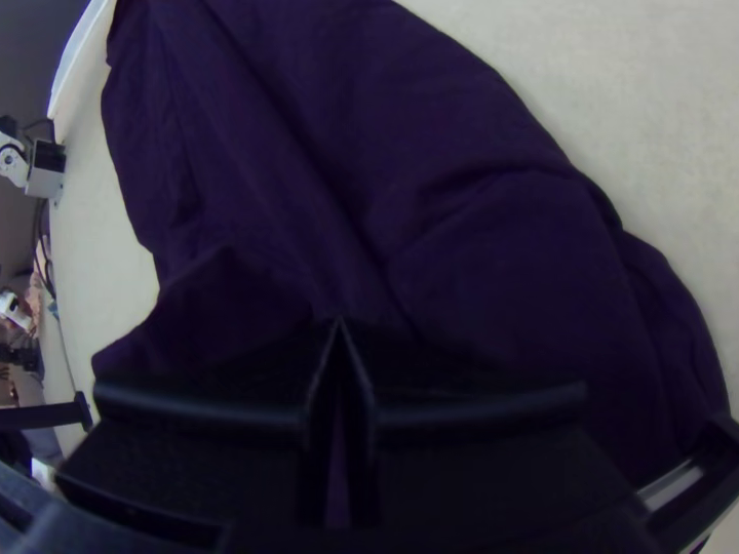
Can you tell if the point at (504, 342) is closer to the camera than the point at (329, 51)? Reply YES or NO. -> YES
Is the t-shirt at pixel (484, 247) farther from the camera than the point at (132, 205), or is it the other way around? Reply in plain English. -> The point at (132, 205) is more distant.
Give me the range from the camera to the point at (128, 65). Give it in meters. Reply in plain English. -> I'd say 0.190 m.
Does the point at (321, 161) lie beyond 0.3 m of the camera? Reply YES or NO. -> NO
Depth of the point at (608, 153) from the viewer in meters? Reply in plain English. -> About 0.092 m.
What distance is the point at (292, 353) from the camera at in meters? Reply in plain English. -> Looks like 0.064 m.
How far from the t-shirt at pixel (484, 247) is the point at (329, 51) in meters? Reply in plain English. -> I'd say 0.097 m.
